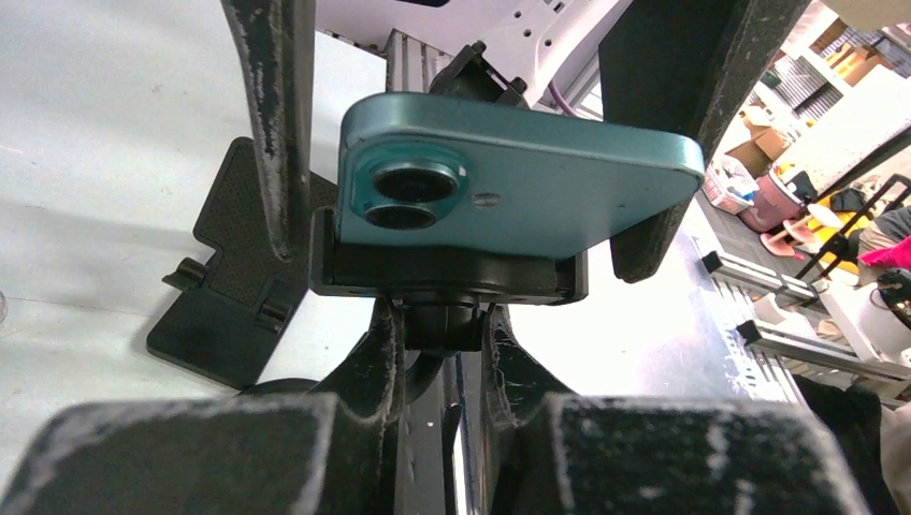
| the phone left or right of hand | right |
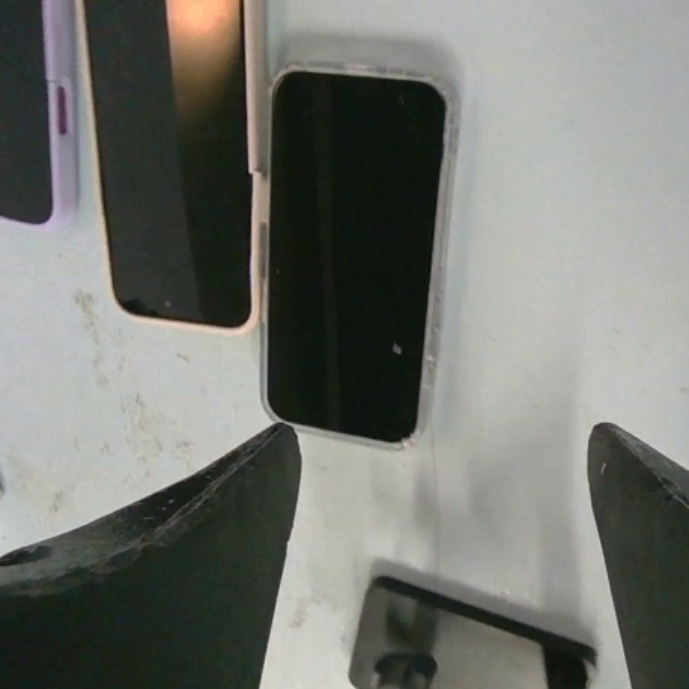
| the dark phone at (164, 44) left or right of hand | left |
